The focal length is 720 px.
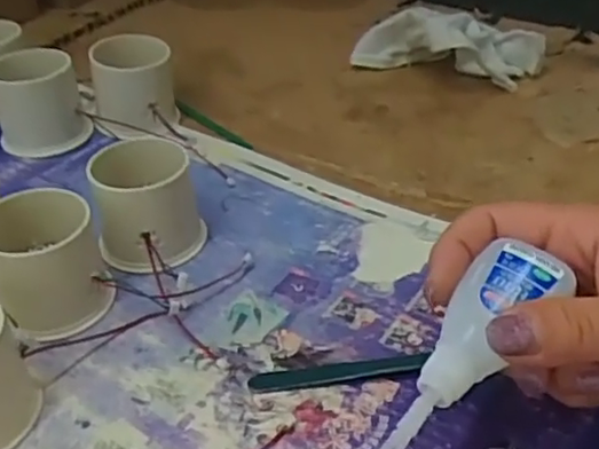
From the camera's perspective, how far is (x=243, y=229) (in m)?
0.399

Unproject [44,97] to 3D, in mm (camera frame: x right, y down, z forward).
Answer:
(-155, -77, 439)

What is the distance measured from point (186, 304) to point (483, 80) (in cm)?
30.6

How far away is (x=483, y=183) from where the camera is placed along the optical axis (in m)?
0.424

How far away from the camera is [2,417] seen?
295mm

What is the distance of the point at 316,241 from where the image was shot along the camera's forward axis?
0.387m

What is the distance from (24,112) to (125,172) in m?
0.110

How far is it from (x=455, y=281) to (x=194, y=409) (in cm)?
12.2

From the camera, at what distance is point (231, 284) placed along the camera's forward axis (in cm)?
36.2

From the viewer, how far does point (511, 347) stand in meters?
0.216

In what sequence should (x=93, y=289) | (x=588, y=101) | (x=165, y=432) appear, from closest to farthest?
(x=165, y=432) → (x=93, y=289) → (x=588, y=101)

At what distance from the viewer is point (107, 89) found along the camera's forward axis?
1.492 ft

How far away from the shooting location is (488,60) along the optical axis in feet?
1.747

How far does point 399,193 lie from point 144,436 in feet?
0.684

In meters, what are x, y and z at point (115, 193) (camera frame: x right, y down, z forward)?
(-0.088, -0.015, 0.347)

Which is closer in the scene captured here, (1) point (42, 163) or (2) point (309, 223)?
(2) point (309, 223)

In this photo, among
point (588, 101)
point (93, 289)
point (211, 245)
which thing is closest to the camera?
point (93, 289)

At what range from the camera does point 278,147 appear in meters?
0.467

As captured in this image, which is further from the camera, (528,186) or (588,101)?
(588,101)

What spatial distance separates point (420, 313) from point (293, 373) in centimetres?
7.0

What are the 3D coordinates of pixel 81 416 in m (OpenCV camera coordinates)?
(-0.090, 0.079, 0.299)

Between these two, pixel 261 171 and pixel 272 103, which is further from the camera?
pixel 272 103

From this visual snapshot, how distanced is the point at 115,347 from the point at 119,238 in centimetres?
6.1
